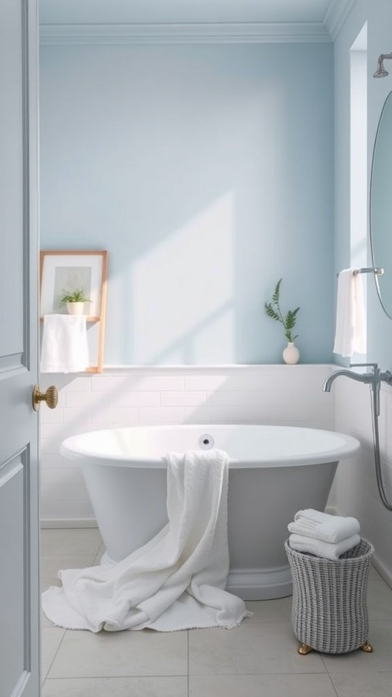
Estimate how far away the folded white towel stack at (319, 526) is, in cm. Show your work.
Endpoints: (293, 520), (359, 533)
Physical size ≈ 24.0 cm
Apparent size = √((359 - 293)² + (533 - 520)²) = 67 px
Focal length ≈ 710 px
Distance = focal length · physical size / apparent size = 710 · 24.0 / 67 = 254.3 cm
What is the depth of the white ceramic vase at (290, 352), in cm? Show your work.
Endpoints: (291, 341), (291, 365)
Physical size ≈ 13.7 cm
Apparent size = 365 - 341 = 24 px
Distance = focal length · physical size / apparent size = 710 · 13.7 / 24 = 405.3 cm
